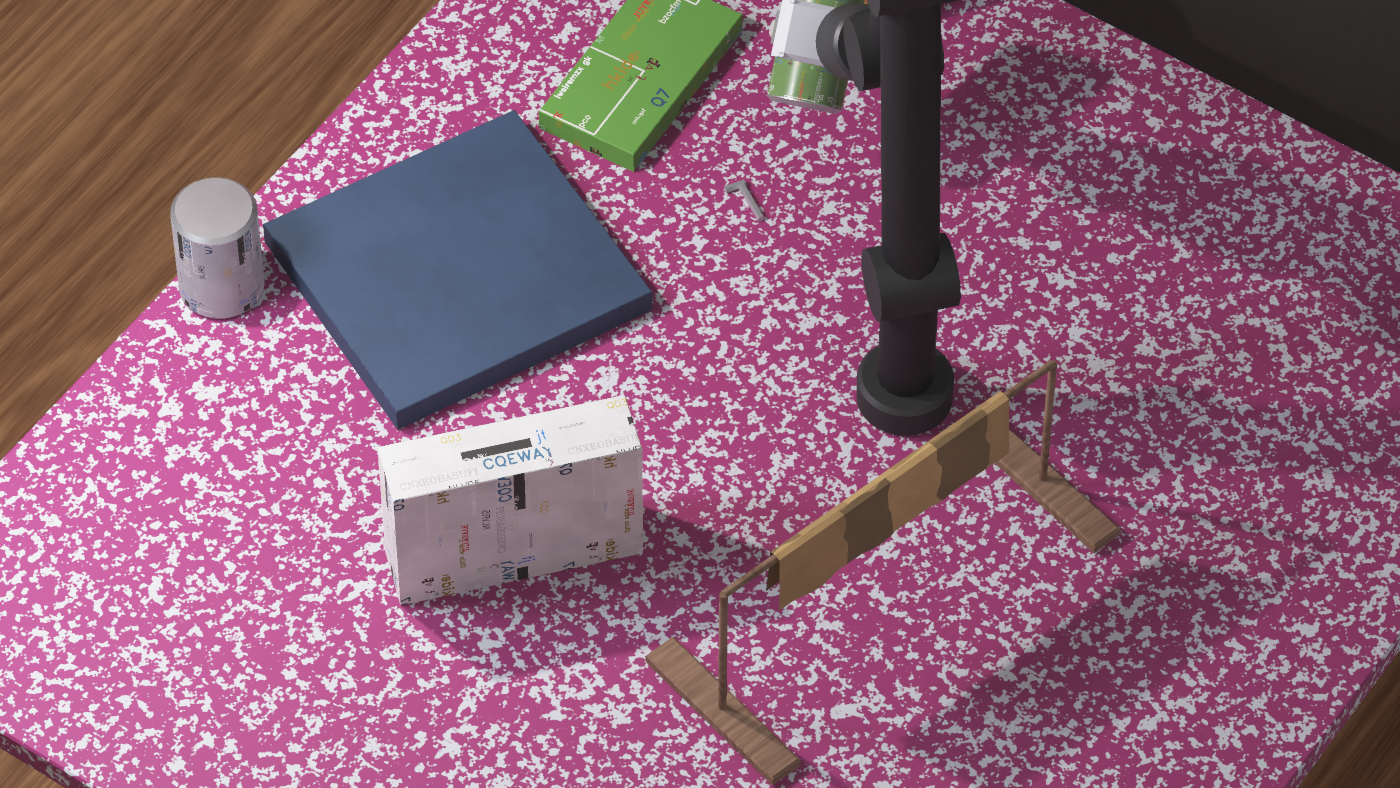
Can you measure the spot at pixel <664, 235> to the can at <217, 247> (m)? Round it. 0.4
How far is the hex key at <747, 197> from where the picture was taken (m)? Round it. 4.9
What distance is there between the spot at pixel <1360, 583> and the box at <512, 499> (m)? Round it. 0.7
Judge whether the box at <512, 499> lies more than 6 m away from the camera. Answer yes or no. No
The can at <217, 247> is how far from the camera (m)? Round it. 4.7
What's the camera depth reading for the spot at pixel <1360, 583> (m)? Round it. 4.7
Compute the depth of the spot at pixel <504, 435> in camera coordinates. Give it in m. Round it. 4.6
What's the distance to the spot at pixel <395, 90> from the camera position (m)? Round it. 5.0
